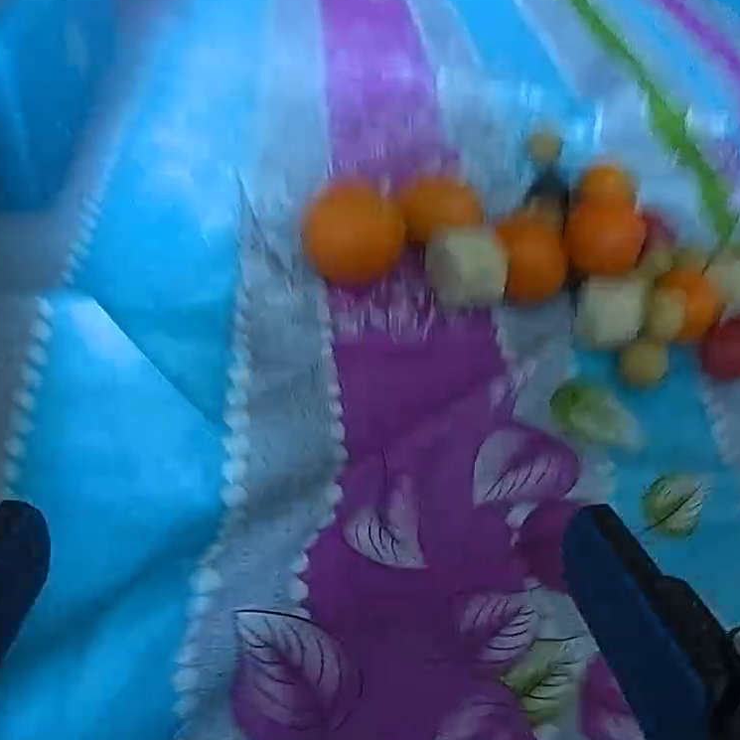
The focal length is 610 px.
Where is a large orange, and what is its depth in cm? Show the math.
Pixel: (352, 232)
Opposite edges: (315, 198), (389, 271)
Size in the image = sqrt((389 - 315)**2 + (271 - 198)**2) = 104 px
Actual size ~ 4.2 cm
Depth = focal length * actual size / size in the image = 610 * 4.2 / 104 = 24.6 cm
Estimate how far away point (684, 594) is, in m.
0.069
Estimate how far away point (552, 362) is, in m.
0.242
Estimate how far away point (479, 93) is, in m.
0.359
